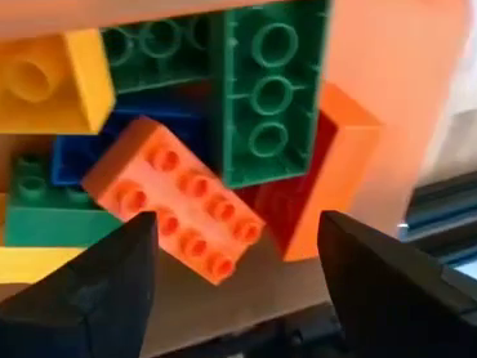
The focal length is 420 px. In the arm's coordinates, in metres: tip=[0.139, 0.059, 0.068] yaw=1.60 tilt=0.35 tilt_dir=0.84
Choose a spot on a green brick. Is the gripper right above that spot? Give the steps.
Green brick: at (156, 49)
Going straight down, the gripper lands at: (201, 158)
Gap right in the image ≈ -0.012 m
Gap up in the image ≈ 0.036 m
Image right, in the arm's axes = (cos(yaw), sin(yaw)) = (cos(1.60), sin(1.60)) = (-0.029, 1.000)
Image up, in the arm's axes = (-sin(yaw), cos(yaw)) = (-1.000, -0.029)
Move = gap right × image right + gap up × image up = -0.012 × (-0.029, 1.000) + 0.036 × (-1.000, -0.029) = (-0.036, -0.013) m
New position = tip + move = (0.139, 0.059) + (-0.036, -0.013) = (0.103, 0.046) m
Length of the move = √((-0.036)² + (-0.013)²) = 0.038 m
Lined up (within 0.02 m)? 0.038 ≥ 0.02, so no
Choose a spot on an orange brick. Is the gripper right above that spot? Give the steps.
Orange brick: at (147, 177)
Going straight down, the gripper lands at: (201, 158)
Gap right in the image ≈ -0.018 m
Gap up in the image ≈ -0.001 m
Image right, in the arm's axes = (cos(yaw), sin(yaw)) = (cos(1.60), sin(1.60)) = (-0.029, 1.000)
Image up, in the arm's axes = (-sin(yaw), cos(yaw)) = (-1.000, -0.029)
Move = gap right × image right + gap up × image up = -0.018 × (-0.029, 1.000) + (-0.001) × (-1.000, -0.029) = (0.002, -0.018) m
New position = tip + move = (0.139, 0.059) + (0.002, -0.018) = (0.141, 0.041) m
Length of the move = √(0.002² + (-0.018)²) = 0.018 m
Lined up (within 0.02 m)? 0.018 < 0.02, so yes
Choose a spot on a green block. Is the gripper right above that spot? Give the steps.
Green block: at (56, 218)
Going straight down, the gripper lands at: (201, 158)
Gap right in the image ≈ -0.050 m
Gap up in the image ≈ -0.018 m
Image right, in the arm's axes = (cos(yaw), sin(yaw)) = (cos(1.60), sin(1.60)) = (-0.029, 1.000)
Image up, in the arm's axes = (-sin(yaw), cos(yaw)) = (-1.000, -0.029)
Move = gap right × image right + gap up × image up = -0.050 × (-0.029, 1.000) + (-0.018) × (-1.000, -0.029) = (0.019, -0.049) m
New position = tip + move = (0.139, 0.059) + (0.019, -0.049) = (0.158, 0.010) m
Length of the move = √(0.019² + (-0.049)²) = 0.053 m
Lined up (within 0.02 m)? 0.053 ≥ 0.02, so no
